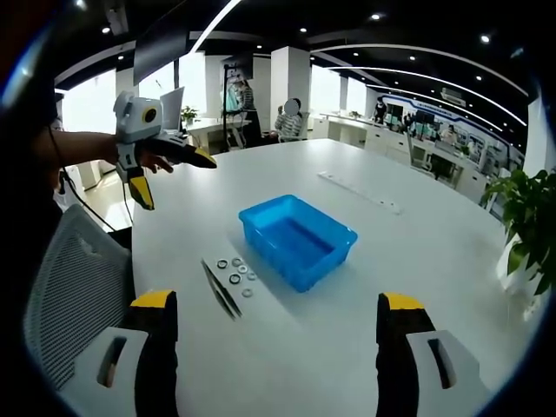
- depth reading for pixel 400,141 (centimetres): 194.8
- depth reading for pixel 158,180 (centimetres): 56.3
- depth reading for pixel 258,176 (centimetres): 57.1
